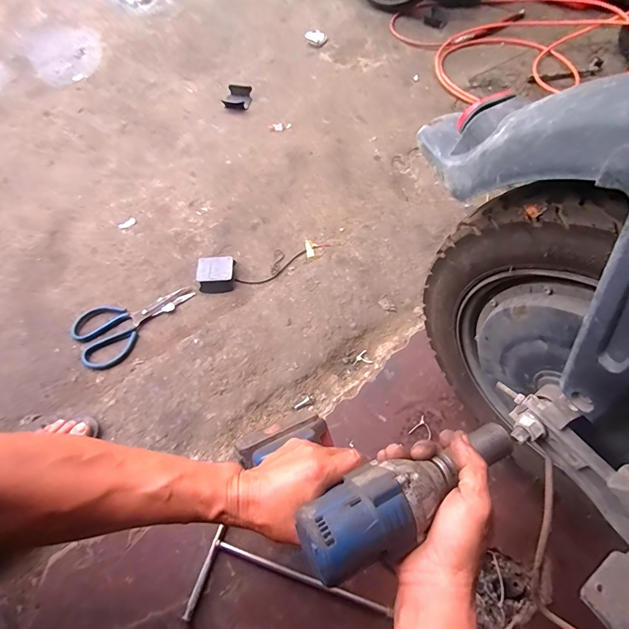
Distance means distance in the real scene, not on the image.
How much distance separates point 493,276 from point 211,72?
3.979 feet

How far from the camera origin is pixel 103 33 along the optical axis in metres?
1.269

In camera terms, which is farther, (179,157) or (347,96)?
(347,96)

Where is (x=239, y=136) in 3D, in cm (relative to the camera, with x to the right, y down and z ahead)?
(-19.6, -46.4, 99.1)

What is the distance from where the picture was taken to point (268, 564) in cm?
50.3

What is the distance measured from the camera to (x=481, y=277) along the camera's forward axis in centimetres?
39.4

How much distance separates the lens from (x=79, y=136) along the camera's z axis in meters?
1.047

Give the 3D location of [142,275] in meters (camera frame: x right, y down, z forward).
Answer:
(-0.355, -0.080, 0.786)

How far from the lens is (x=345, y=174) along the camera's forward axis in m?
0.898

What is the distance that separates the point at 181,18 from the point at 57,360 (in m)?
1.308

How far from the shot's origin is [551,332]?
351 millimetres

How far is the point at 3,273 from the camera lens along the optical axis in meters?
0.805

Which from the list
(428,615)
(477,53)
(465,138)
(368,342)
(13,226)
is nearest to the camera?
(428,615)

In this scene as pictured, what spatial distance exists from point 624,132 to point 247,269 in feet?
2.081

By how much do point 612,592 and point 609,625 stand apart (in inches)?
0.82

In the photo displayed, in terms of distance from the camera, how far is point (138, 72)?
3.814 feet

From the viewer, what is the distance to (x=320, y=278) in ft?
2.456

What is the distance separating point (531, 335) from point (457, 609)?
0.797 feet

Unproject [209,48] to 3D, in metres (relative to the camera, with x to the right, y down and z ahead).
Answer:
(-0.349, -0.881, 1.259)

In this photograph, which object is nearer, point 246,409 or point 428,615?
point 428,615

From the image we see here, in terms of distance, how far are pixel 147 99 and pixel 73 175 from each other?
0.354 m

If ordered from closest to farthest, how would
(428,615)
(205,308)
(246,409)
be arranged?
(428,615), (246,409), (205,308)

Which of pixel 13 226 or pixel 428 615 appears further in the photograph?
pixel 13 226
